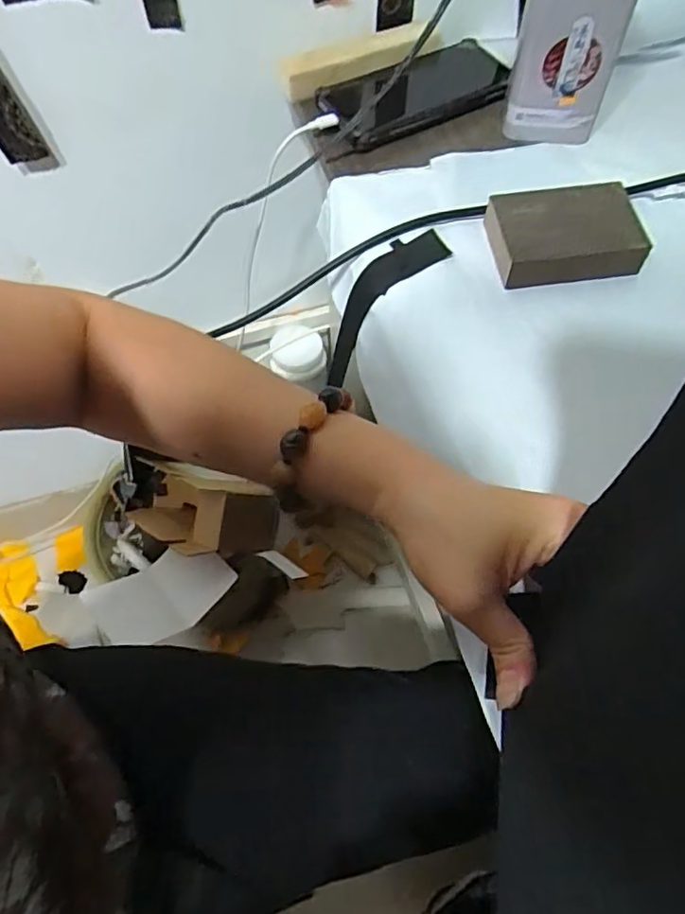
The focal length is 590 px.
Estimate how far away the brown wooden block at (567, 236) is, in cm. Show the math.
Opposite edges: (488, 244), (644, 227)
Physical size ≈ 11.1 cm
Apparent size = sqrt((644 - 488)^2 + (244 - 227)^2) = 157 px
Distance from the camera = focal length * physical size / apparent size = 590 * 11.1 / 157 = 41.7 cm
